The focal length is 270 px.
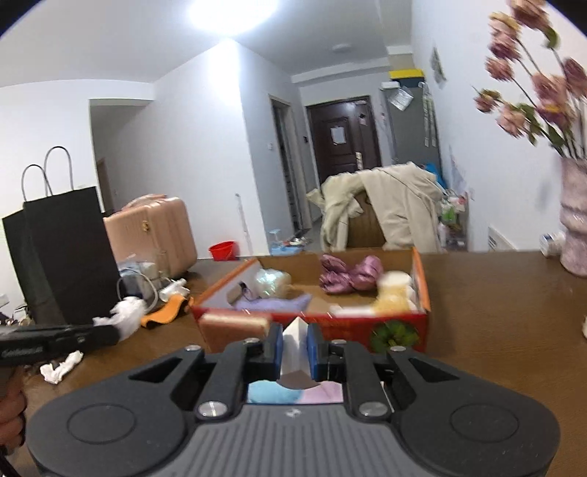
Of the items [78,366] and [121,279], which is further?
[121,279]

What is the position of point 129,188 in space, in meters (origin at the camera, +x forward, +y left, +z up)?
(3.461, 2.521, 1.166)

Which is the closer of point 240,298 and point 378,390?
point 378,390

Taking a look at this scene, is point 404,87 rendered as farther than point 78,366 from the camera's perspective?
Yes

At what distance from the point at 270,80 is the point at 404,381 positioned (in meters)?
4.057

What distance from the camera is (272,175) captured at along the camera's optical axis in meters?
3.204

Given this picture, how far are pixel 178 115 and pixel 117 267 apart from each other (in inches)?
119.08

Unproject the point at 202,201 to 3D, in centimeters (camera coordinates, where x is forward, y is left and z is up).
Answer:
(309.5, 113.0, 76.8)

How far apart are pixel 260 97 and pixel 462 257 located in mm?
3250

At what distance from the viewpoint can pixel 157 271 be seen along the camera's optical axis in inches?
26.09

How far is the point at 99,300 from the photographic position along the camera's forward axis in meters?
0.503

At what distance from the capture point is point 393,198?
1.050 meters

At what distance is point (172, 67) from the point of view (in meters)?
2.495

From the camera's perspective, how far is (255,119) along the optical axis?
9.261ft

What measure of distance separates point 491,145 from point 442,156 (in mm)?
1576

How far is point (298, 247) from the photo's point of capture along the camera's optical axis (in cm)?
317.1

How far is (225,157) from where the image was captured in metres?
2.796

